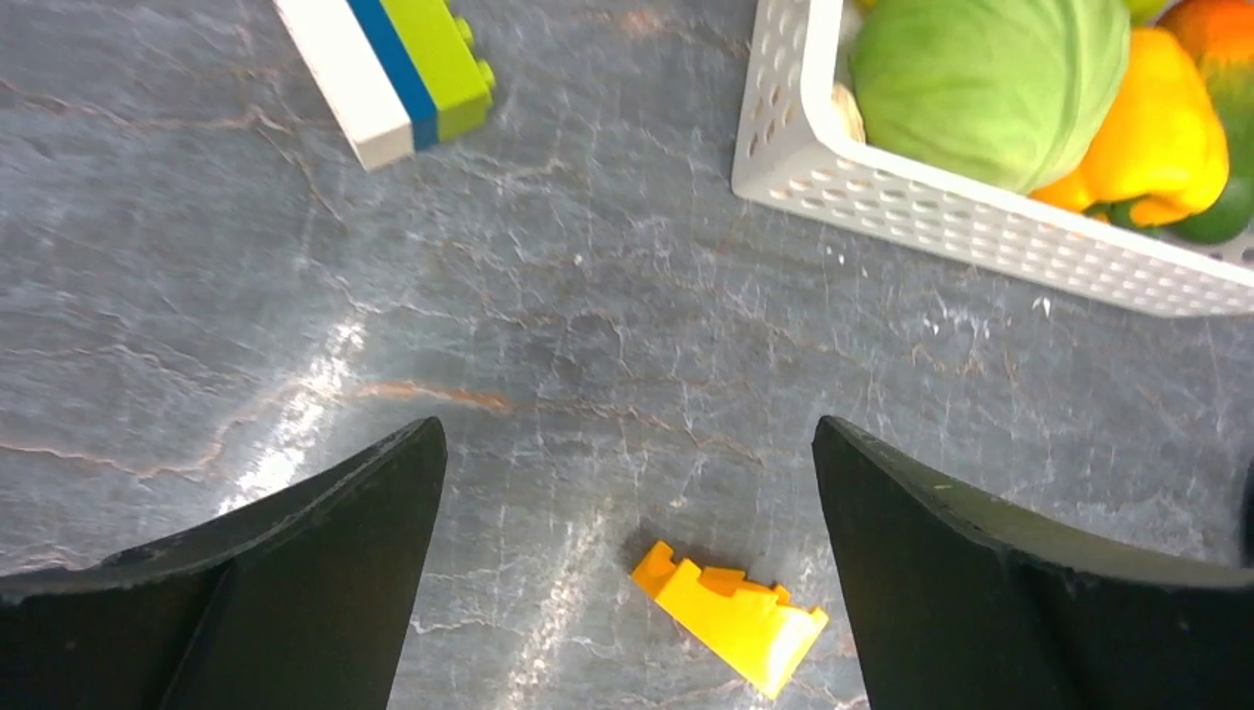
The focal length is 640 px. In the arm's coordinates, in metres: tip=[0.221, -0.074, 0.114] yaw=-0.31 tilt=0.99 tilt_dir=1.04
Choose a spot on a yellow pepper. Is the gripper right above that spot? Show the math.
Yellow pepper: pixel (1155, 159)
Where the gripper would land: (547, 425)
Offset right in the image ≈ 0.230 m
Offset up in the image ≈ 0.103 m
Image right, in the arm's axes = (cos(yaw), sin(yaw)) = (cos(-0.31), sin(-0.31)) = (0.952, -0.305)
Image up, in the arm's axes = (-sin(yaw), cos(yaw)) = (0.305, 0.952)
Move = offset right * image right + offset up * image up = 0.230 * (0.952, -0.305) + 0.103 * (0.305, 0.952) = (0.250, 0.028) m
New position = tip + move = (0.221, -0.074) + (0.250, 0.028) = (0.471, -0.046) m
Length of the move = sqrt(0.250^2 + 0.028^2) = 0.252 m
Lined up (within 0.02 m)? 0.252 >= 0.02, so no
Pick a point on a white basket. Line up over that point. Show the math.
White basket: pixel (808, 170)
Where the gripper would land: (547, 425)
Offset right in the image ≈ 0.081 m
Offset up in the image ≈ 0.088 m
Image right, in the arm's axes = (cos(yaw), sin(yaw)) = (cos(-0.31), sin(-0.31)) = (0.952, -0.305)
Image up, in the arm's axes = (-sin(yaw), cos(yaw)) = (0.305, 0.952)
Move = offset right * image right + offset up * image up = 0.081 * (0.952, -0.305) + 0.088 * (0.305, 0.952) = (0.104, 0.059) m
New position = tip + move = (0.221, -0.074) + (0.104, 0.059) = (0.325, -0.015) m
Length of the move = sqrt(0.104^2 + 0.059^2) = 0.120 m
Lined up before moving (within 0.02 m)? 0.120 >= 0.02, so no
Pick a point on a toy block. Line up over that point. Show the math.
Toy block: pixel (738, 614)
Where the gripper would land: (547, 425)
Offset right in the image ≈ 0.067 m
Offset up in the image ≈ -0.070 m
Image right, in the arm's axes = (cos(yaw), sin(yaw)) = (cos(-0.31), sin(-0.31)) = (0.952, -0.305)
Image up, in the arm's axes = (-sin(yaw), cos(yaw)) = (0.305, 0.952)
Move = offset right * image right + offset up * image up = 0.067 * (0.952, -0.305) + (-0.070) * (0.305, 0.952) = (0.042, -0.087) m
New position = tip + move = (0.221, -0.074) + (0.042, -0.087) = (0.263, -0.161) m
Length of the move = sqrt(0.042^2 + (-0.087)^2) = 0.097 m
Lined up before moving (within 0.02 m)? 0.097 >= 0.02, so no
